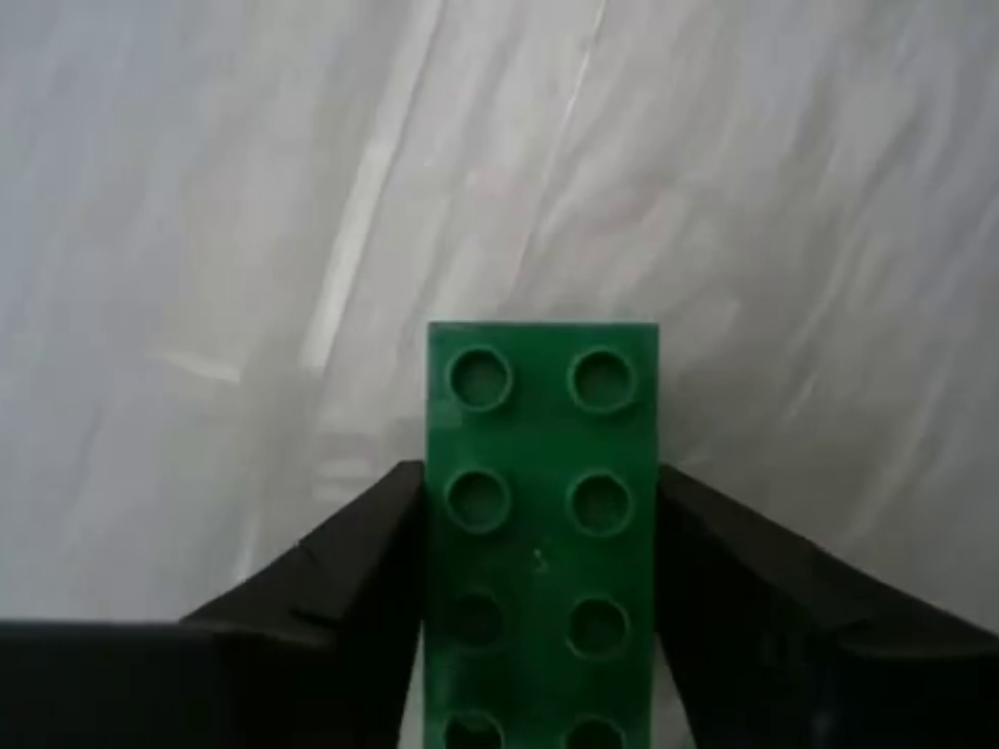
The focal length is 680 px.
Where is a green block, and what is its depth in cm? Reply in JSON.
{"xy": [540, 388], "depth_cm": 9.2}
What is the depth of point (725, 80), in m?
0.112
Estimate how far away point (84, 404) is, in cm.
12.7
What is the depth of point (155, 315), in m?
0.125
